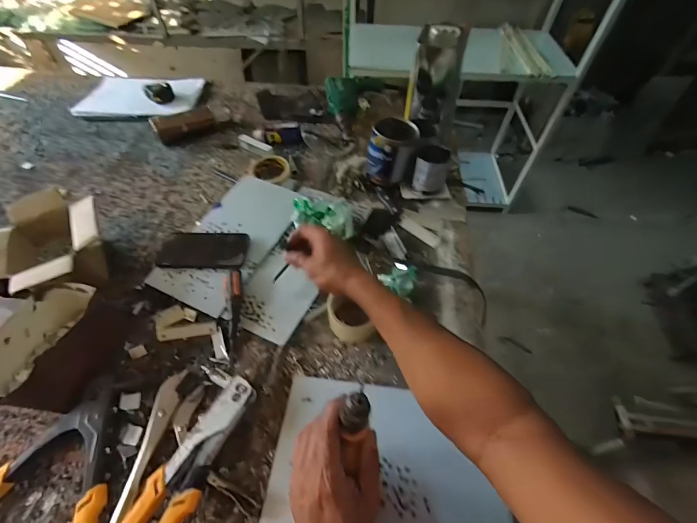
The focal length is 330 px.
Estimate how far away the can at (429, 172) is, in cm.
72.5
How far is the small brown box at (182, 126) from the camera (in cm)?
86.9
